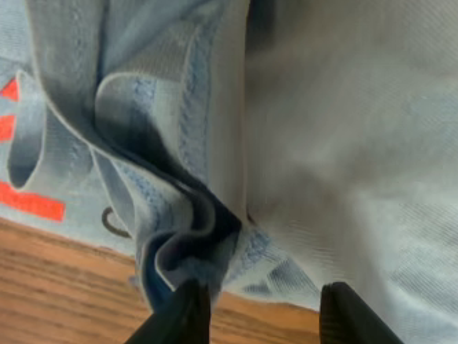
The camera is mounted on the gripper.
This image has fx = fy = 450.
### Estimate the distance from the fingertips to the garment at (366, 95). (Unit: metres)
0.059

